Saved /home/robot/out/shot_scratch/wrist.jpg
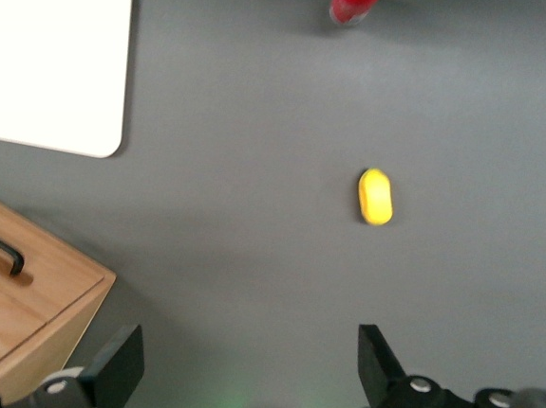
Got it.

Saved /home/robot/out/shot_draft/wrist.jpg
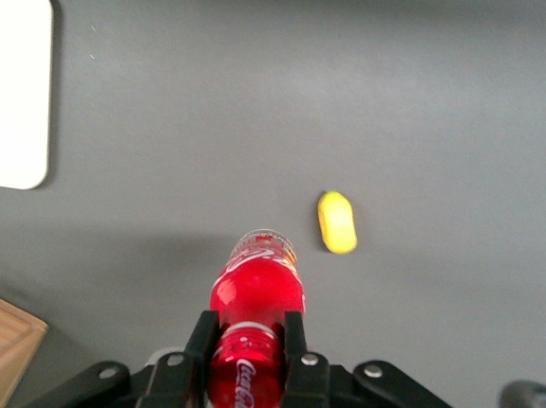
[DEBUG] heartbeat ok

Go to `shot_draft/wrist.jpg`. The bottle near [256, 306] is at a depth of 15 cm.
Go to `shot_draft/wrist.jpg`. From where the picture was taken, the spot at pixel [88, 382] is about 10 cm away.
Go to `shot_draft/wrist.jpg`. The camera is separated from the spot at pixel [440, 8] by 48 cm.
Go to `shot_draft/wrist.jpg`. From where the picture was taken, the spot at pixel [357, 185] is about 52 cm away.
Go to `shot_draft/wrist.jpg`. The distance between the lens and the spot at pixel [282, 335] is 14 cm.
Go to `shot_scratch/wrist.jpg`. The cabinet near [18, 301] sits 46 cm from the camera.
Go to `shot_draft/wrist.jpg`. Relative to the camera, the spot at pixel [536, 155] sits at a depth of 52 cm.
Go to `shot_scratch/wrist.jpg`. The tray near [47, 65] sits 55 cm from the camera.
